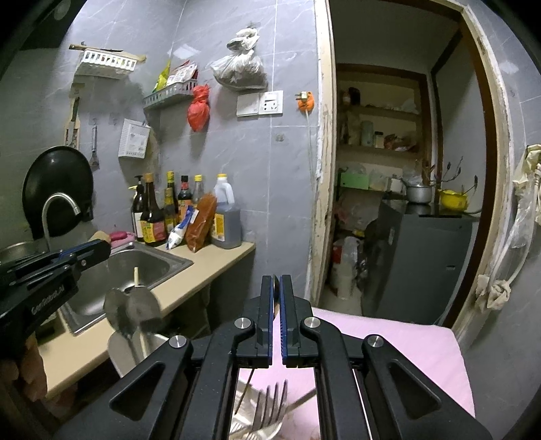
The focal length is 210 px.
Query: In the actual world, the spot at pixel (375, 129) is how far from the spot at pixel (194, 72)? Answer in a sentence.
Result: I'd say 1625 millimeters.
Query: In the actual world, the spot at pixel (186, 312) is how far from the spot at pixel (229, 135)? Answer in a sentence.
Result: I'd say 695 millimeters.
Query: In the actual world, the spot at pixel (285, 142) is how far from the spot at pixel (373, 209)? Answer in a sentence.
Result: I'd say 1415 millimeters.
